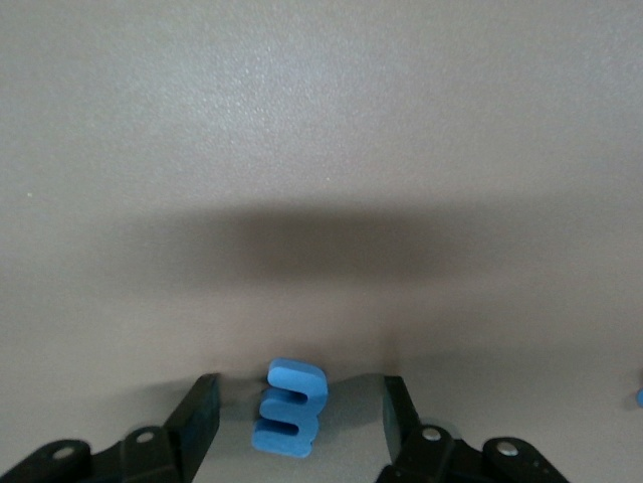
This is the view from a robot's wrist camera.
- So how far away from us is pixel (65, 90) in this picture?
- Around 129 millimetres.
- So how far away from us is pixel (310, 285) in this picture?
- Around 146 millimetres.
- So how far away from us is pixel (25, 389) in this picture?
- Around 148 millimetres.
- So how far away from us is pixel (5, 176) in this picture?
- Around 133 millimetres.
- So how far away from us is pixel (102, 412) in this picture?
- Around 152 millimetres.
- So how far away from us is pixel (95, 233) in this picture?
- Around 138 millimetres.
